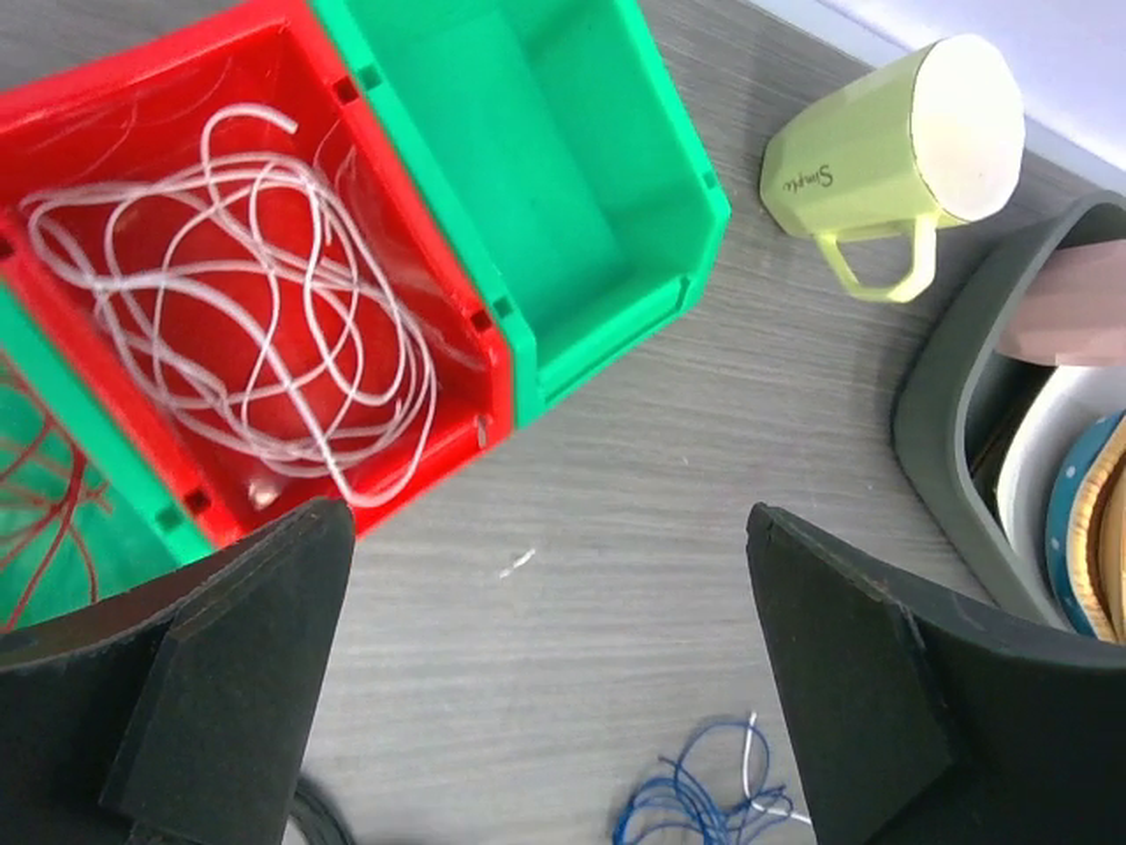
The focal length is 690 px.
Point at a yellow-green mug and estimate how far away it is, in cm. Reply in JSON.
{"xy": [912, 150], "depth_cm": 30.0}
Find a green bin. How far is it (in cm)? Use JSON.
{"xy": [533, 115], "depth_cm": 33.6}
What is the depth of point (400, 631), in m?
0.33
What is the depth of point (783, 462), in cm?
42.7
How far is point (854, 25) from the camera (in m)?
0.44
